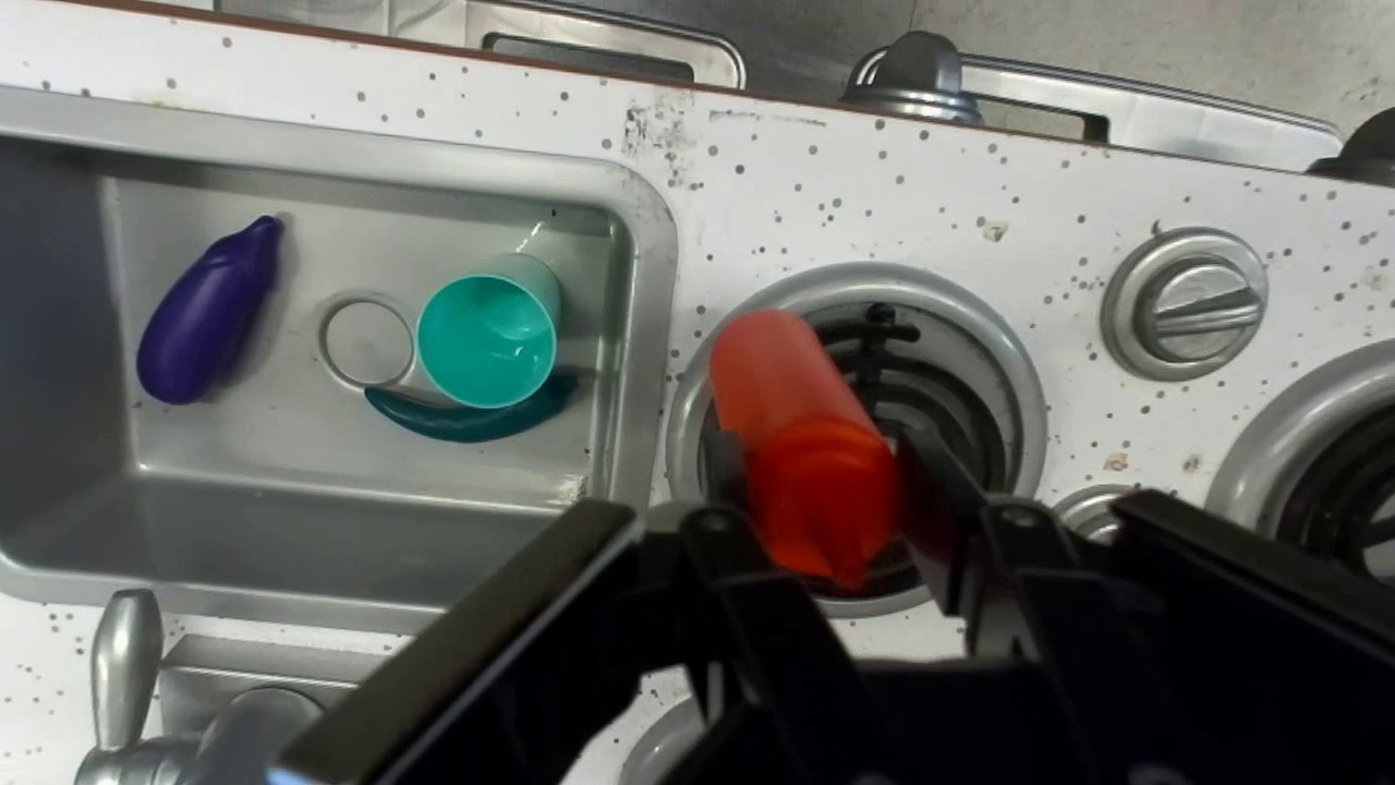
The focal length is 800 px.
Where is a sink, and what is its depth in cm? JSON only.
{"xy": [649, 294], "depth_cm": 26.8}
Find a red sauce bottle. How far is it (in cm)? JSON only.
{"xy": [776, 376], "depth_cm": 18.1}
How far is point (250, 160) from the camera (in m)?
0.26
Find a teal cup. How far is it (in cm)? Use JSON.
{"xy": [490, 331], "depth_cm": 29.2}
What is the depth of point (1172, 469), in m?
0.29
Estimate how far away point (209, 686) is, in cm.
30.3
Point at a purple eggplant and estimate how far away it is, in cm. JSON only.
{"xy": [208, 311], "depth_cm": 32.5}
